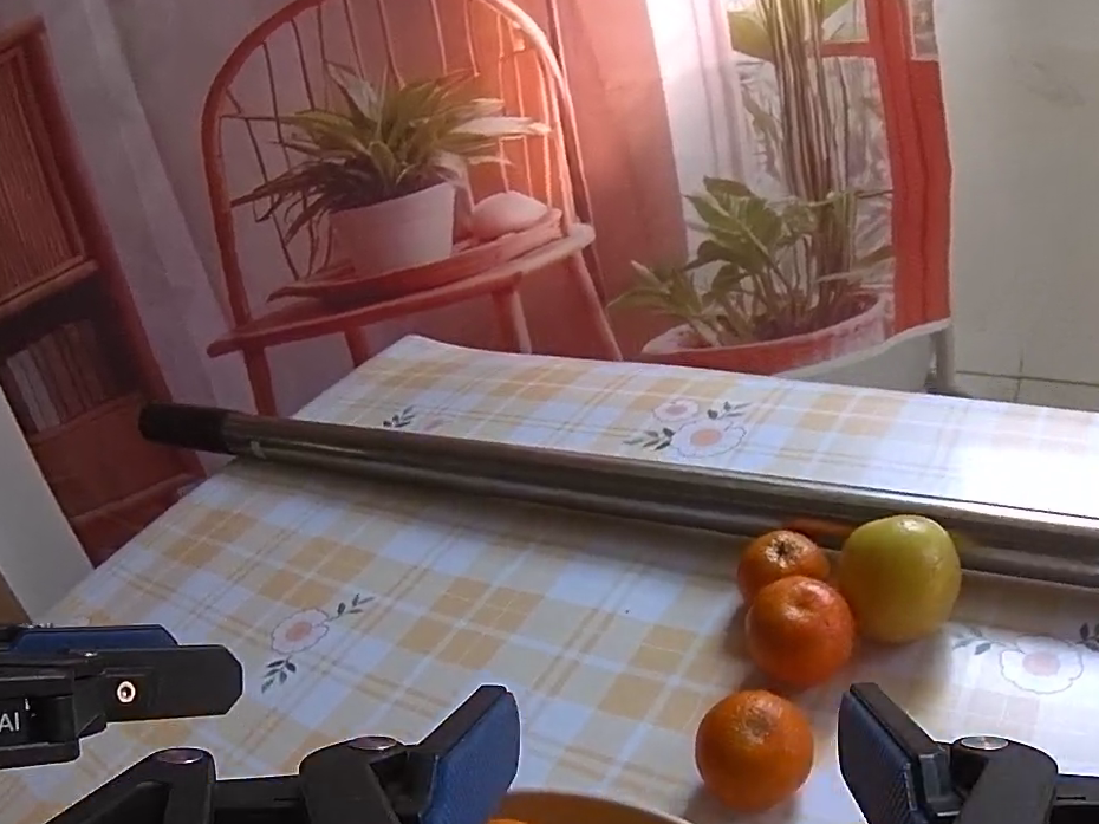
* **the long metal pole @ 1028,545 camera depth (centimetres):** 32
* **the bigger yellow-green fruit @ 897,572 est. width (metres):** 0.04
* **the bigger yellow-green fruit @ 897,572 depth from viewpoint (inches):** 12
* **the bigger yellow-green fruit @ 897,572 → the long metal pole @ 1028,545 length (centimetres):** 6
